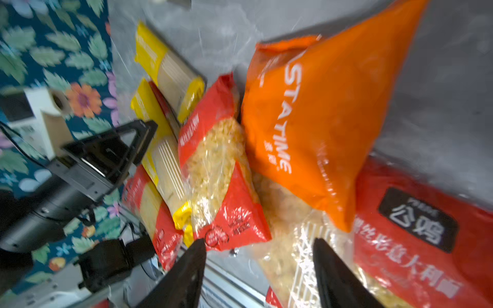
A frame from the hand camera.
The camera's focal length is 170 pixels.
If they were exactly equal in size, which would fill more of the frame: the red spaghetti pack at (228, 219) or the yellow pack at (180, 85)?
Answer: the red spaghetti pack
Starting from the middle of the photo, should the arm slide right or left to touch the orange bag at (321, 82)?
Answer: right
